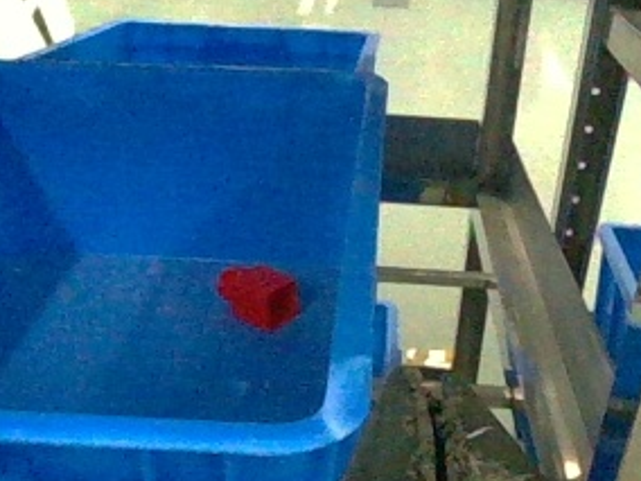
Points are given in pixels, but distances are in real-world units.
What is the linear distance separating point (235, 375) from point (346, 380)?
30.9 cm

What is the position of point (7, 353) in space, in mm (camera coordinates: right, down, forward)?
(-213, 77, 620)

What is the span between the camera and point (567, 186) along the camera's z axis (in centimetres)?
103.2

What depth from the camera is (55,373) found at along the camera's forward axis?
600mm

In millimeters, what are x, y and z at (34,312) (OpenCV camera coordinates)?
(-209, 53, 665)

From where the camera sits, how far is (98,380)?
0.594 meters

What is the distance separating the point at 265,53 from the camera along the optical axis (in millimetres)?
1072

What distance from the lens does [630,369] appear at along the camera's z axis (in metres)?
0.366

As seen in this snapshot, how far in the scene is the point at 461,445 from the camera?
0.276 ft

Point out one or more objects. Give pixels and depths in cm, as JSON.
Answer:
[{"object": "red block", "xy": [256, 294], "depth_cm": 64.0}]

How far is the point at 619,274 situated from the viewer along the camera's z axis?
112.7cm

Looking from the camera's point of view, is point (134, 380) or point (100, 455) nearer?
point (100, 455)

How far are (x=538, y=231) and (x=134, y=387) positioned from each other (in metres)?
0.486

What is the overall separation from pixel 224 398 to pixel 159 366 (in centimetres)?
5.7

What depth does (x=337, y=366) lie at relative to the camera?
30.9 centimetres

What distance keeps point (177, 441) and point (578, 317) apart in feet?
1.786
